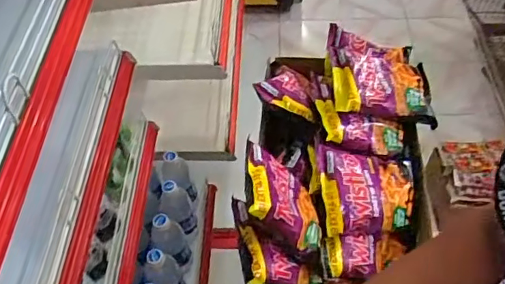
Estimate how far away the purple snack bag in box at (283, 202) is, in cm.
74.1
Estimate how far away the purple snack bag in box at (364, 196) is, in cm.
81.9
